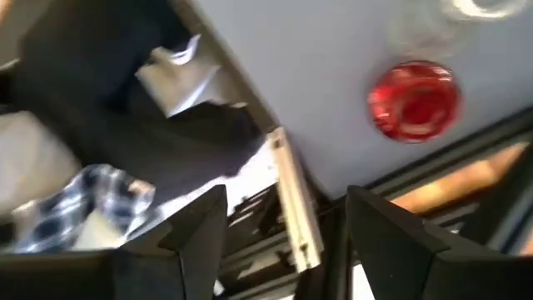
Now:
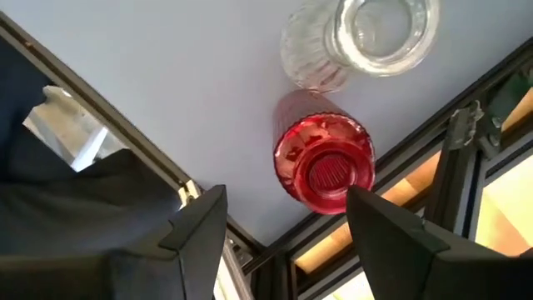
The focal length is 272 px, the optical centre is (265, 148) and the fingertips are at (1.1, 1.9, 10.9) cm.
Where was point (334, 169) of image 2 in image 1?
[421, 108]
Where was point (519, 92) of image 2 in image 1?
out of view
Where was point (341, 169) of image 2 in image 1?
[428, 108]
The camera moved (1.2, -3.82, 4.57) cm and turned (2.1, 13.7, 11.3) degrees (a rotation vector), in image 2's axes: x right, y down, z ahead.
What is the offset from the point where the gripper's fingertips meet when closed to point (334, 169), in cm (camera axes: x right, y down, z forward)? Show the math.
In image 1: (421, 108)
Lens distortion: small
Corrected for the turn = (421, 108) rotated by (-2.1, -13.7, -11.3) degrees = (335, 101)
Parallax in y = 101 − 169 = -68 px
Pixels from centre = 101 − 148 = -47 px
Depth = (focal length × move down − pixels from centre × move ahead) / parallax = (272 × (-3.82) − (-47) × 4.57) / (-68) = (-1039.04 − (-214.79)) / (-68) = -824.25 / (-68) = 12.1 cm
Right of the camera = (x − centre x) × depth / focal length = (334 − 265) × 12.1 / 272 = 3.1 cm
Down from the camera = (y − centre y) × depth / focal length = (169 − 148) × 12.1 / 272 = 0.9 cm
Offset = (right, down, depth) − fingertips = (3.1, 0.9, 12.1) − (1.1, 1.9, 10.9) = (2.0, -1.0, 1.2) cm
Between the fingers? maybe
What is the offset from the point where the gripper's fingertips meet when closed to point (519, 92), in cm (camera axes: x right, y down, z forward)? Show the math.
In image 1: out of view, so can't triangulate
Depth by eye ≈ 19.5 cm
Right of the camera ≈ 18.4 cm
Down from the camera ≈ -4.1 cm
Offset = (right, down, depth) − fingertips = (18.4, -4.1, 19.5) − (1.1, 1.9, 10.9) = (17.3, -6.0, 8.6) cm
Between the fingers? no
